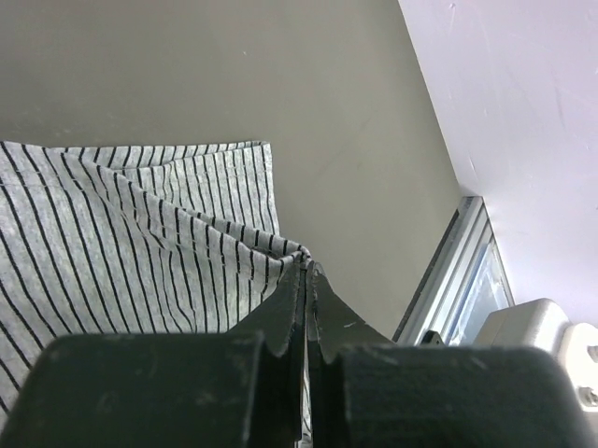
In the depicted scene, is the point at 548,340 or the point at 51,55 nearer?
the point at 548,340

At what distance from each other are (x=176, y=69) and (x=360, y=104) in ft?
0.55

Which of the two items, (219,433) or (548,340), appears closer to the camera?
(219,433)

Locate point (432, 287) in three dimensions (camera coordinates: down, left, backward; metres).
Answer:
(0.071, -0.144, -0.407)

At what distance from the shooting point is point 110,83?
16.8 centimetres

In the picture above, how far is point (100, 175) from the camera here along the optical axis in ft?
0.53

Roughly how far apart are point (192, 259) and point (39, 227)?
2.68 inches

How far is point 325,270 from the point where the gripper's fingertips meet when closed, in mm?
131

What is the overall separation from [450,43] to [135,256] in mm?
376

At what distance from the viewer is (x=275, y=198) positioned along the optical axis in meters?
0.24

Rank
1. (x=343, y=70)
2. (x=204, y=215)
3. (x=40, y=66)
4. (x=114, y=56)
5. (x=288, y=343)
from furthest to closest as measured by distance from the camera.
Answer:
(x=343, y=70)
(x=204, y=215)
(x=114, y=56)
(x=40, y=66)
(x=288, y=343)

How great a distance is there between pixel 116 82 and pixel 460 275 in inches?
16.78

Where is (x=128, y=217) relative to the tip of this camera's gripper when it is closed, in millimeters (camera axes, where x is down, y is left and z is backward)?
(-22, 83, -20)

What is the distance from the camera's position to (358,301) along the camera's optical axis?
309 mm

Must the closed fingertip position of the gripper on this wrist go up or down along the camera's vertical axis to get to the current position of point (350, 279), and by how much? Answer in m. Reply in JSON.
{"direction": "down", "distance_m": 0.026}

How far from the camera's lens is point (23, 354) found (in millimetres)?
143

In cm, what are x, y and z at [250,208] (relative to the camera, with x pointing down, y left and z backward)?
(-1.0, 3.3, -22.7)

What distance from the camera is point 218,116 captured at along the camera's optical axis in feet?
0.69

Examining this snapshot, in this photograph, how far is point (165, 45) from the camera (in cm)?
18.7

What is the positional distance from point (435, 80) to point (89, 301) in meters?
0.41

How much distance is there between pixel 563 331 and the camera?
0.12 m

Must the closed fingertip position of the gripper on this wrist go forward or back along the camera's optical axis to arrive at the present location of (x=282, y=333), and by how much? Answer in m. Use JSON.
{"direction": "back", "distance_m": 0.071}

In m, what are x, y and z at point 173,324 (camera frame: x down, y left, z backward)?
(0.051, 0.067, -0.186)

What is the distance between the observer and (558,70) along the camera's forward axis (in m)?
0.35

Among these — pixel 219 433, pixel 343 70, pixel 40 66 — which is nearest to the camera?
pixel 219 433

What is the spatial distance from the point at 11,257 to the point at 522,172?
1.631 ft

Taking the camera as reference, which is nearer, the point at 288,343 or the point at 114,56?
the point at 288,343
